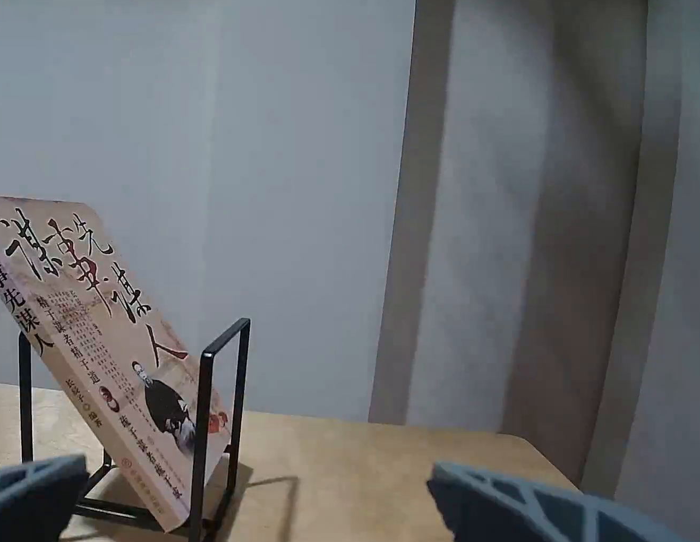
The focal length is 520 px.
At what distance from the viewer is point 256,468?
0.43 meters

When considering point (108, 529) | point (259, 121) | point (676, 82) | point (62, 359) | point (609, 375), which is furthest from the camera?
point (609, 375)

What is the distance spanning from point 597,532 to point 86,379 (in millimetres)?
254

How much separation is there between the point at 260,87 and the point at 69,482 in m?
1.36

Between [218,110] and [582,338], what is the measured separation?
1.30m

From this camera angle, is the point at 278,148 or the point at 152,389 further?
the point at 278,148

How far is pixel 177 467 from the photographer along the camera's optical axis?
28.5 centimetres

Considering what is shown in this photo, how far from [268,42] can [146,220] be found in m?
0.61

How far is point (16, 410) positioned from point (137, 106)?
1211 millimetres

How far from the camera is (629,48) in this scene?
1.65 meters

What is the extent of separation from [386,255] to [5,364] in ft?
4.06

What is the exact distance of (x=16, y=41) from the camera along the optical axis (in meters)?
1.39

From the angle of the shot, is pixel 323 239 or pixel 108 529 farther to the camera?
pixel 323 239

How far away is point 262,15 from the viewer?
132.0 cm

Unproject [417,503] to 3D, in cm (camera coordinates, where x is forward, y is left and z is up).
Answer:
(40.7, -5.8, -18.5)

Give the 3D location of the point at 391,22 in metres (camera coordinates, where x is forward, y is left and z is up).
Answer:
(1.361, -0.116, 0.641)

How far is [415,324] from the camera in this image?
1618 millimetres

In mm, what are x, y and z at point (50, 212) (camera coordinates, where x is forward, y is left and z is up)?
(327, 203, 44)

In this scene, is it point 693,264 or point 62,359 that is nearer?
point 62,359

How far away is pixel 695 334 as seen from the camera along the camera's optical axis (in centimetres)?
152.6

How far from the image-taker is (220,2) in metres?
1.46

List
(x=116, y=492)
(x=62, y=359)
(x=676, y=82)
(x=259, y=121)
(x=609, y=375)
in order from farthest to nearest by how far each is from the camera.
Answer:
(x=609, y=375) → (x=676, y=82) → (x=259, y=121) → (x=116, y=492) → (x=62, y=359)

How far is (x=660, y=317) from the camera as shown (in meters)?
1.50
